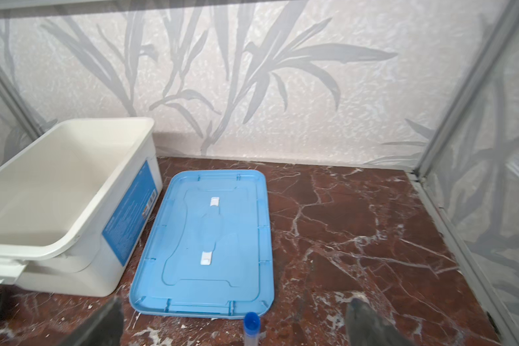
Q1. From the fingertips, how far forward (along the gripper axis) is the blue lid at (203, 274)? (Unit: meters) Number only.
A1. 0.229

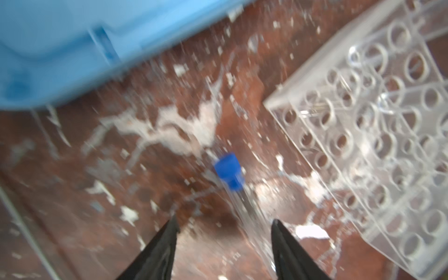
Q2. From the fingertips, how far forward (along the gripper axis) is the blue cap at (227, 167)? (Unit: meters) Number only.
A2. 0.024

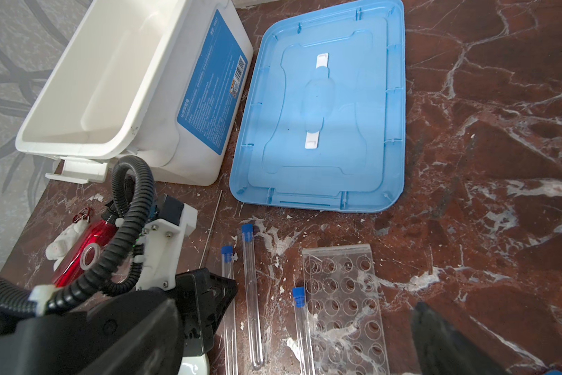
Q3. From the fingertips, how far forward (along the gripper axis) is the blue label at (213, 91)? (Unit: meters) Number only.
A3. 0.313

